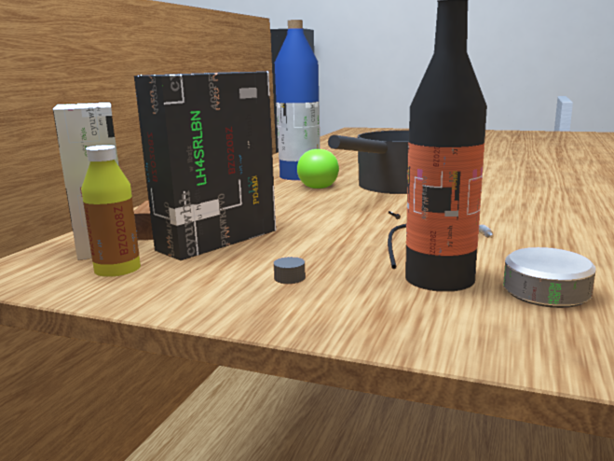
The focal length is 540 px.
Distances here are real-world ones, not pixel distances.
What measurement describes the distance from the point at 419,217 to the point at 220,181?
0.27 metres

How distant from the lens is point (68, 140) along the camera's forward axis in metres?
0.65

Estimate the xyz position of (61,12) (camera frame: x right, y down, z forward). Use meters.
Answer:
(-0.503, -0.446, 1.131)

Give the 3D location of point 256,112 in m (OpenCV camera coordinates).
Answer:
(-0.066, -0.156, 0.721)

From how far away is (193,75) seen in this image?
642 millimetres

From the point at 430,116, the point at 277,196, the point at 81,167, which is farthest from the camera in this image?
the point at 277,196

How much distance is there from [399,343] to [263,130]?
382 mm

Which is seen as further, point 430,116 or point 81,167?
point 81,167

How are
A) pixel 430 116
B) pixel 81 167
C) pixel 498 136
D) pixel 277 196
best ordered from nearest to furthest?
1. pixel 430 116
2. pixel 81 167
3. pixel 277 196
4. pixel 498 136

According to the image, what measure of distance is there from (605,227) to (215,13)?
1.32 meters

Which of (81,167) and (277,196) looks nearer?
(81,167)

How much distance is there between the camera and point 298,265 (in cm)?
59.6

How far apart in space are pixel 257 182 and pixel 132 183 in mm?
735

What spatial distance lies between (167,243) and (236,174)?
4.89 inches

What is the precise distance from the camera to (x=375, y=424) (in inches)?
60.69

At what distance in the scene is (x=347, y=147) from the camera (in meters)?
0.85

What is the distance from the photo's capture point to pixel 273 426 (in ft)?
5.09

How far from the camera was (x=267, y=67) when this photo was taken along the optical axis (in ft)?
6.68

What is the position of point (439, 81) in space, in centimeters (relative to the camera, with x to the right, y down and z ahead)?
(12.6, -14.2, 51.6)

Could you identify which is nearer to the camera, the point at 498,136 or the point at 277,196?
the point at 277,196

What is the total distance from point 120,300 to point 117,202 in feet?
0.38

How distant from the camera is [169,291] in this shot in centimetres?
58.7

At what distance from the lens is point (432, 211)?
54.3 centimetres
